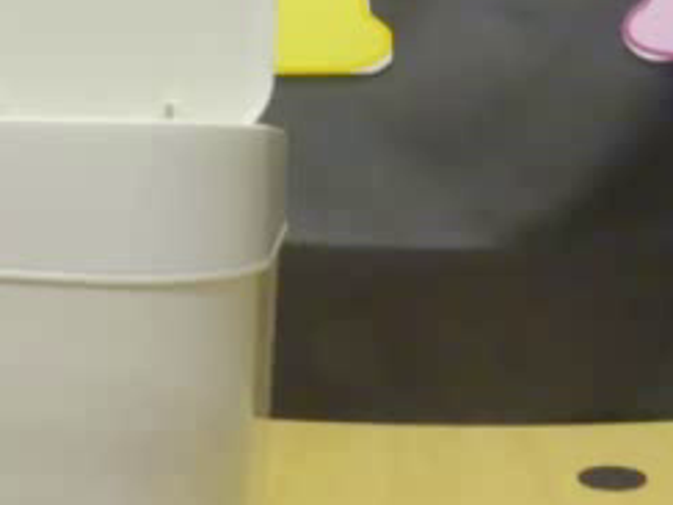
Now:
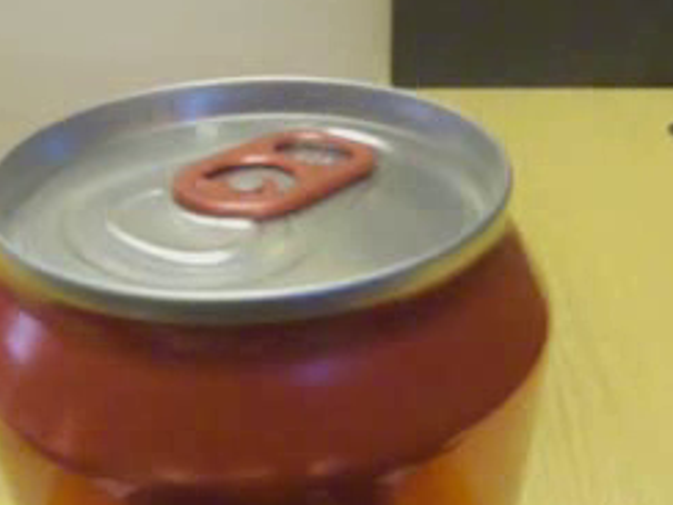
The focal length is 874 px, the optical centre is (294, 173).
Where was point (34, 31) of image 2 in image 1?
out of view
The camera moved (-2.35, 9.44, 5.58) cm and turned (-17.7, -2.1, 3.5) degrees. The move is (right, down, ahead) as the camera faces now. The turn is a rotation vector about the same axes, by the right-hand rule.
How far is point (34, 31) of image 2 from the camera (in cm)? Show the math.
In image 1: out of view, so can't triangulate
Estimated depth ≈ 20.4 cm
